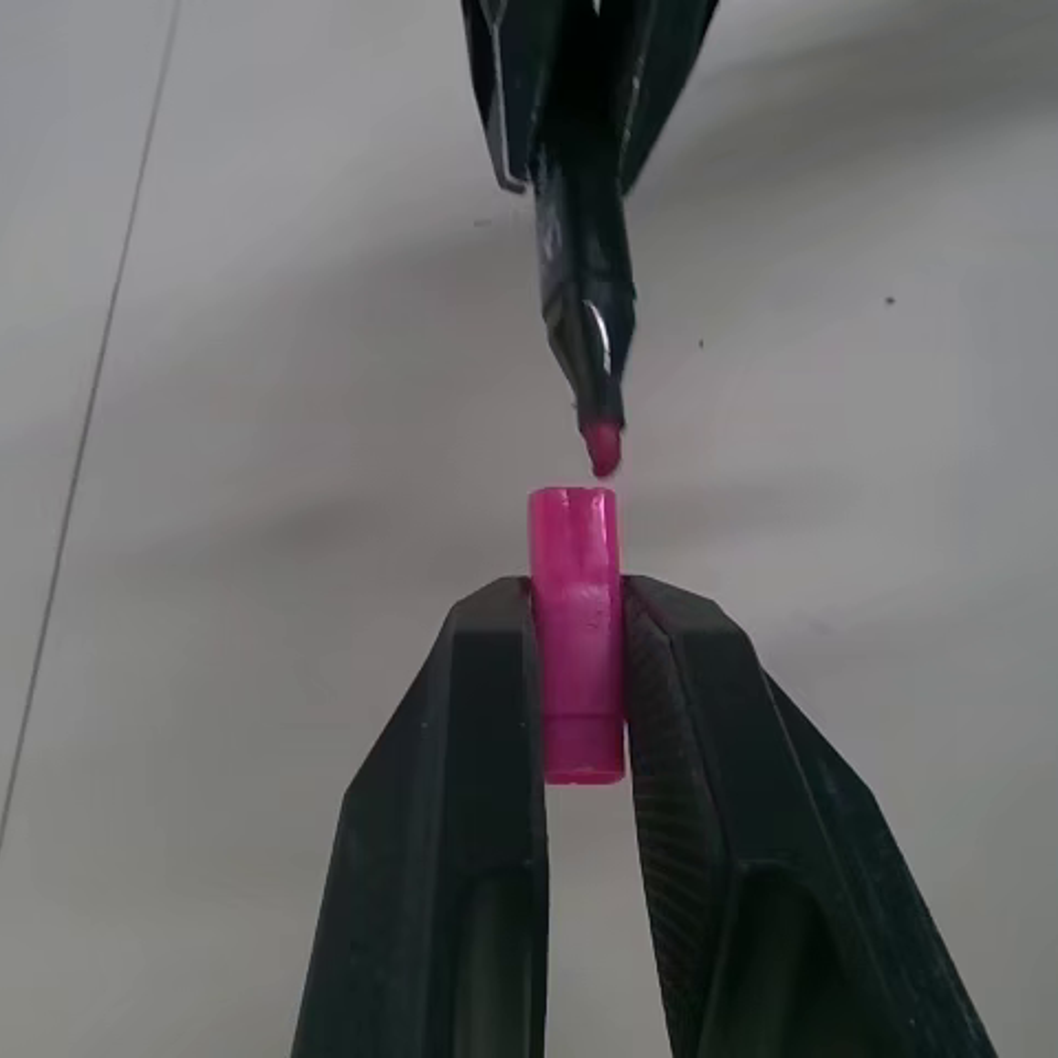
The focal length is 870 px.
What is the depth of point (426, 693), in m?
0.073
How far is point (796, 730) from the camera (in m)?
0.070
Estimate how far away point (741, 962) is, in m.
0.061
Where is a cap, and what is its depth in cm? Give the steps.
Location: (576, 629)
Opposite edges: (572, 487), (582, 784)
Size in the image = √((582 − 572)² + (784 − 487)²) = 297 px
Actual size ≈ 3.3 cm
Distance from the camera = focal length × actual size / size in the image = 870 × 3.3 / 297 = 9.7 cm
